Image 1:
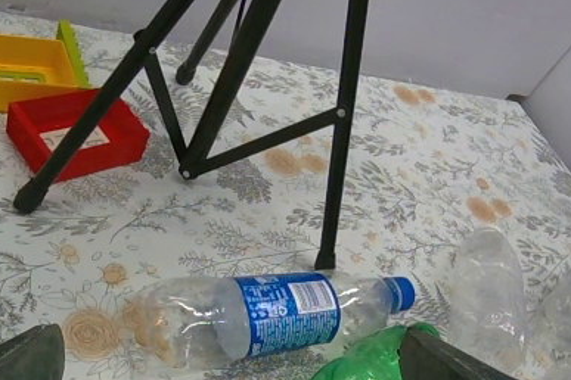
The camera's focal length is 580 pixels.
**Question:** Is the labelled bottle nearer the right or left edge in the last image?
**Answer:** left

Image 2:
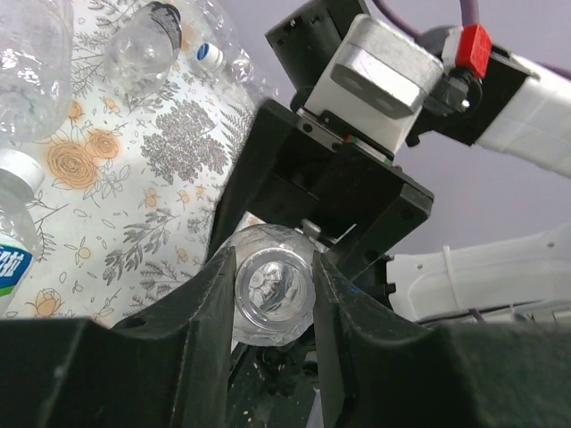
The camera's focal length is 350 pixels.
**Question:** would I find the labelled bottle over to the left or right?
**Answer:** left

